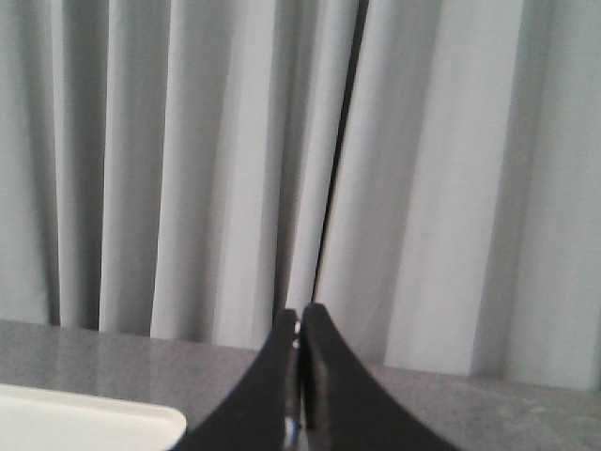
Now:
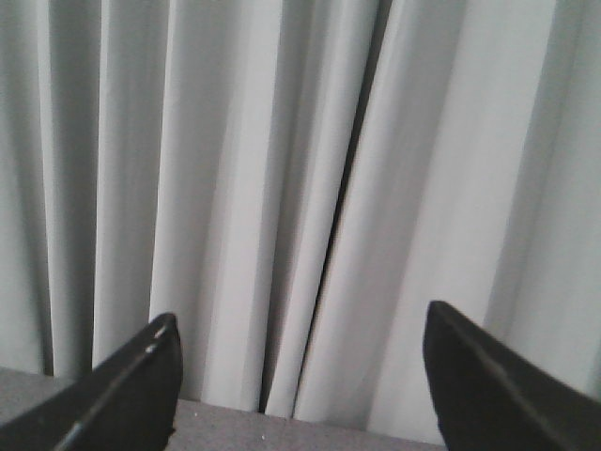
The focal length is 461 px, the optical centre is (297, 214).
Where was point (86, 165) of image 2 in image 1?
[97, 106]
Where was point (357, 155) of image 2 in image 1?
[357, 74]
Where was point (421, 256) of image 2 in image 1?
[424, 177]
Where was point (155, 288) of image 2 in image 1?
[164, 218]
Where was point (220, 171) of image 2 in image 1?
[225, 103]
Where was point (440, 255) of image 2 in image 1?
[443, 171]
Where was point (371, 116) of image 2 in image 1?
[368, 33]
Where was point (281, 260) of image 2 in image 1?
[287, 188]
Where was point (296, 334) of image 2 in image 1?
[304, 258]
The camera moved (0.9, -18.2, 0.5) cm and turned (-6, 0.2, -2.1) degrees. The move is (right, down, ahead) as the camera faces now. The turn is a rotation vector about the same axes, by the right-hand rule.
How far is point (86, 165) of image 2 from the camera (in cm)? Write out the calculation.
In image 1: (97, 106)
Lens distortion: small
With the camera's turn undone = (97, 106) rotated by (6, -0.2, 2.1) degrees = (94, 46)
Disparity in y = 46 - 165 = -119 px
Pixels from centre = 46 - 214 = -168 px
Depth = (focal length · move down - pixels from centre · move ahead) / disparity = (461 · (-18.2) - (-168) · 0.5) / (-119) = (-8390.2 - (-84)) / (-119) = -8306.2 / (-119) = 69.8 cm
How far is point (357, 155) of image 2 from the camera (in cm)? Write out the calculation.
In image 1: (357, 74)
Lens distortion: small
With the camera's turn undone = (357, 74) rotated by (6, -0.2, 2.1) degrees = (364, 22)
Disparity in y = 22 - 155 = -133 px
Pixels from centre = 22 - 214 = -192 px
Depth = (focal length · move down - pixels from centre · move ahead) / disparity = (461 · (-18.2) - (-192) · 0.5) / (-133) = (-8390.2 - (-96)) / (-133) = -8294.2 / (-133) = 62.4 cm
